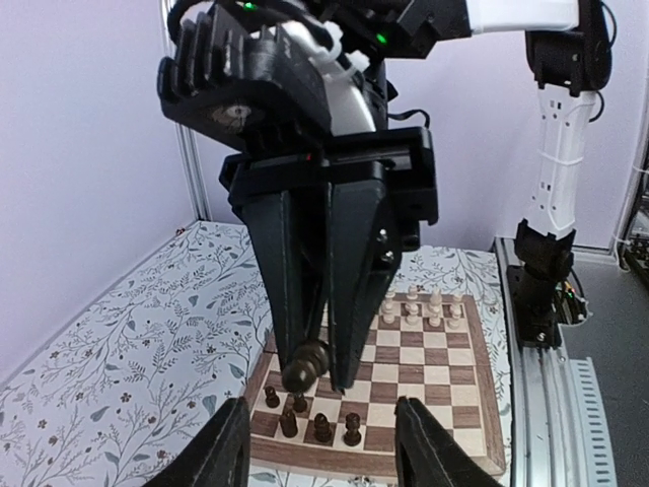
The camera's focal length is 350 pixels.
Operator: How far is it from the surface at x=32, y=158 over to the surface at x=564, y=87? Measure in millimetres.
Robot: 778 millimetres
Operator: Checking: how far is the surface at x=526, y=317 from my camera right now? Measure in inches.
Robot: 17.7 inches
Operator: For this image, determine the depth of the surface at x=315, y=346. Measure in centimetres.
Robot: 12.5 centimetres
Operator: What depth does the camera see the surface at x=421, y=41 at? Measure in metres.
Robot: 0.178 metres
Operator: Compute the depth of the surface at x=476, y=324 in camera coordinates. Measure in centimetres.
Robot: 43.5 centimetres
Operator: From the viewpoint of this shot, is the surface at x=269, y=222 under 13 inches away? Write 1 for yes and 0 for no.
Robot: 1
